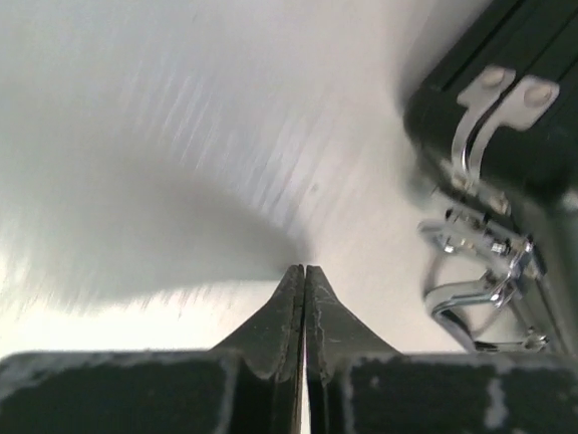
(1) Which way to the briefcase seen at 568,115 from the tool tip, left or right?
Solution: right
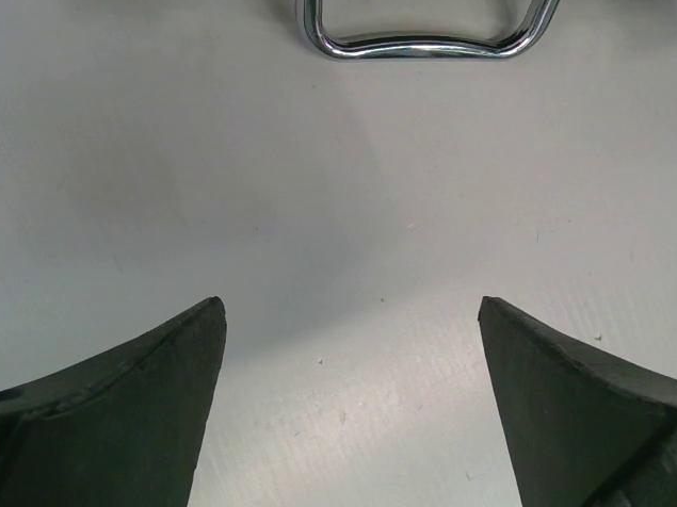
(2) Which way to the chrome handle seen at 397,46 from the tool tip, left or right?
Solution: right
